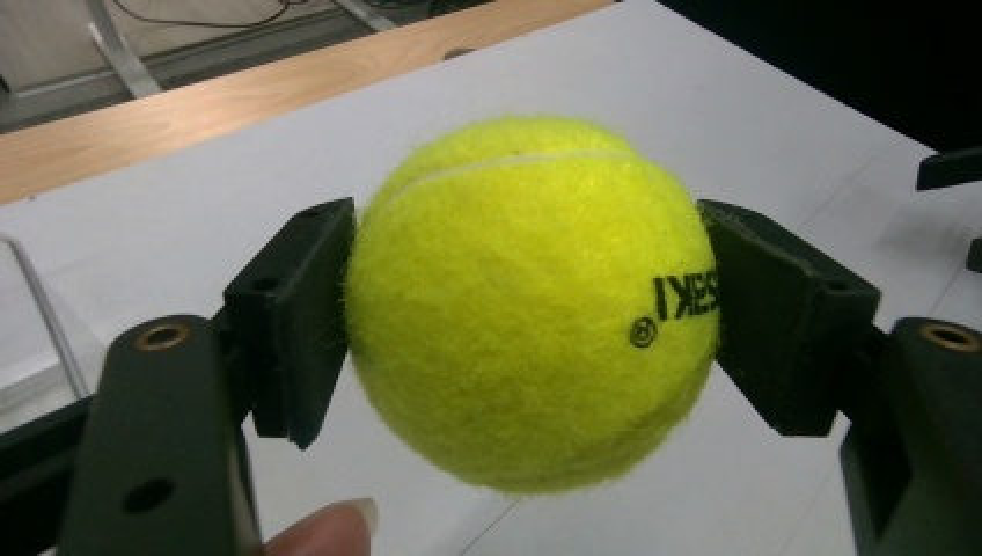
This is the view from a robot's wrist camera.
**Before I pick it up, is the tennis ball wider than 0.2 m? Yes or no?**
no

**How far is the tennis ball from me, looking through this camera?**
0.075 m

